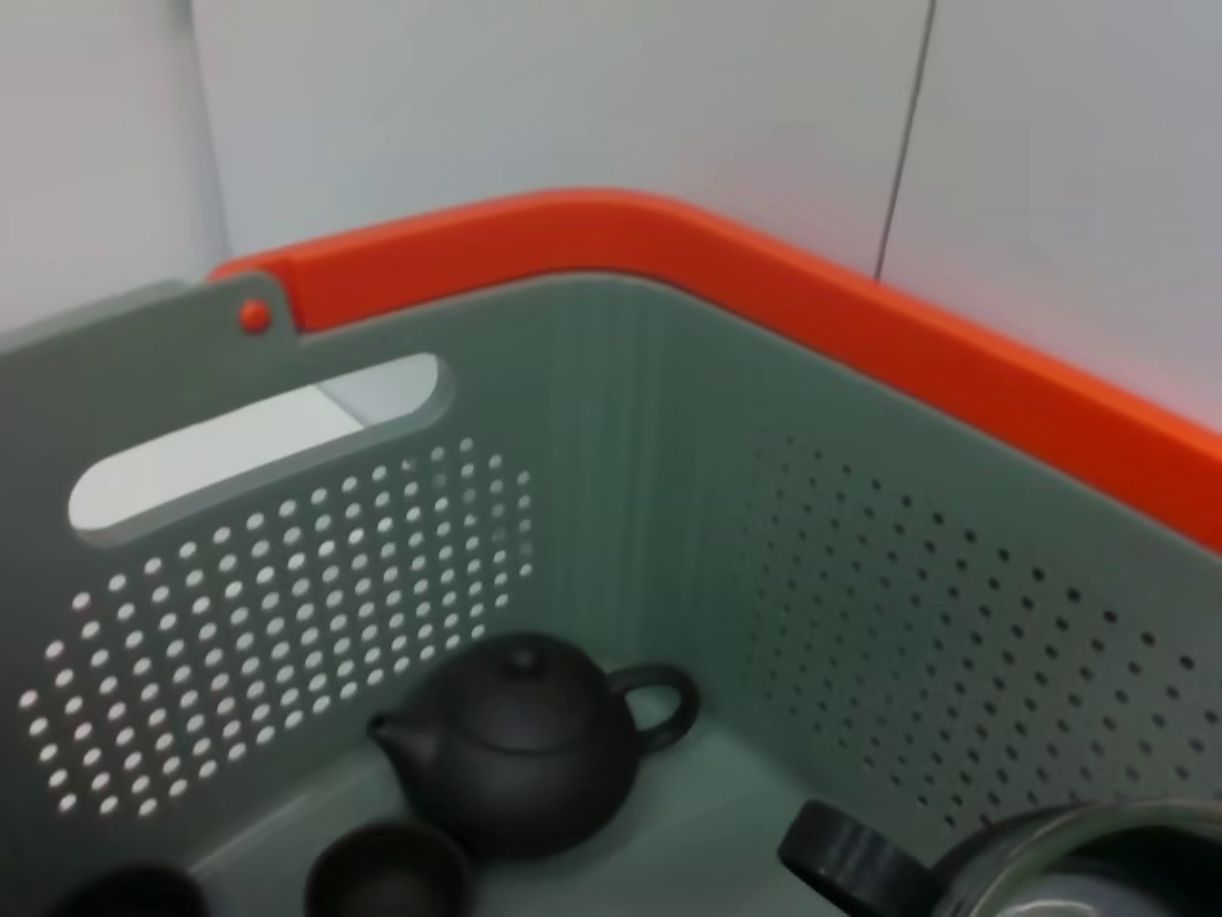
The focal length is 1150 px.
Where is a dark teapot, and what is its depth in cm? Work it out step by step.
Position in the image: (516, 746)
Opposite edges: (471, 647), (611, 813)
Apparent span = √((611 − 471)² + (813 − 647)²) = 217 px
Real span ≈ 7.1 cm
Depth = focal length × real span / apparent span = 1150 × 7.1 / 217 = 37.6 cm
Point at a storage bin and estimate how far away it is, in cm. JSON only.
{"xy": [923, 553], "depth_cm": 32.7}
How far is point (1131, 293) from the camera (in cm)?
27.4
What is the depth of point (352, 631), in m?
0.381
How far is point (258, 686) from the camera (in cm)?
36.6
